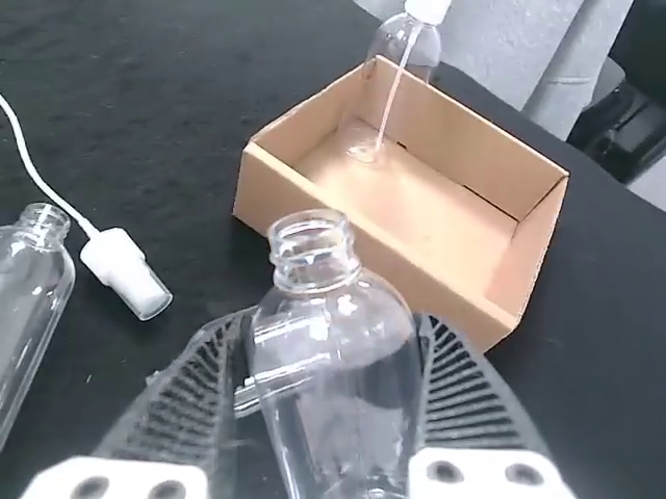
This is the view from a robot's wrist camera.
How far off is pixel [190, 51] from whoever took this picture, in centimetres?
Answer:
35.2 cm
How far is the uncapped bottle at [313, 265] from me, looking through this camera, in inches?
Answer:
4.3 in
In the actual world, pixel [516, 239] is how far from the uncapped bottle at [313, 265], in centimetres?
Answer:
22.5 cm
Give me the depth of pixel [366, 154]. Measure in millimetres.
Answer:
323 mm
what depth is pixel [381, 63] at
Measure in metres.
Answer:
0.292 m
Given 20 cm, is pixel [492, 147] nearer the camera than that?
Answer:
no
